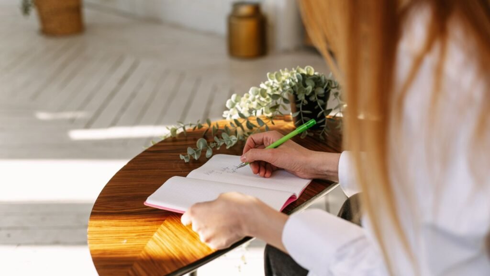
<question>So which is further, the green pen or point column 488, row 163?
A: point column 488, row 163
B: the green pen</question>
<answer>B</answer>
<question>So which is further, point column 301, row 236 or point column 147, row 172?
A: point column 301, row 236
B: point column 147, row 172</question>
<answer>B</answer>
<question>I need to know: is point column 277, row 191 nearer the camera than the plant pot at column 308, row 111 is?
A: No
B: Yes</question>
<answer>B</answer>
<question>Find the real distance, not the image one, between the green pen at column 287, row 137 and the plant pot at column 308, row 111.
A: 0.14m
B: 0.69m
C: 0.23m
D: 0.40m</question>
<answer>A</answer>
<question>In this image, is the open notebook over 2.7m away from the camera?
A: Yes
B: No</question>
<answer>B</answer>
